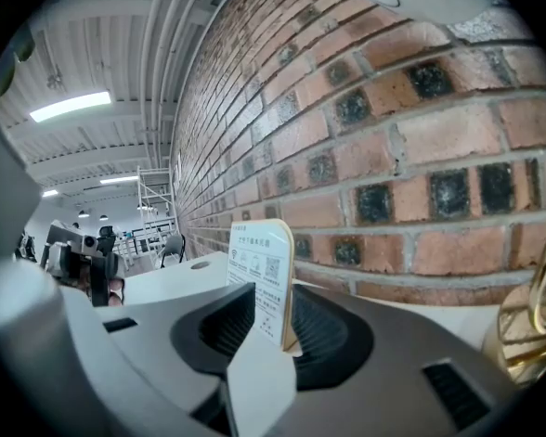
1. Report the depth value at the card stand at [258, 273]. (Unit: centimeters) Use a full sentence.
Looking through the camera, the card stand at [258, 273] is about 13.6 cm away.
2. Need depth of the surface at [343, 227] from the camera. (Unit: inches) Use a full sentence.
Looking through the camera, the surface at [343, 227] is about 6.9 in away.
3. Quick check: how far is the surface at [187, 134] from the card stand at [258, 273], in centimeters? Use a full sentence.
A straight line from the surface at [187, 134] to the card stand at [258, 273] would be 119.5 cm long.
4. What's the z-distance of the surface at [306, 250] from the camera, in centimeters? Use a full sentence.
From the lens, the surface at [306, 250] is about 22.9 cm away.
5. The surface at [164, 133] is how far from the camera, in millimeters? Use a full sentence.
The surface at [164, 133] appears at a camera distance of 2172 mm.
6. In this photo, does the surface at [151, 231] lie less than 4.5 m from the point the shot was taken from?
yes
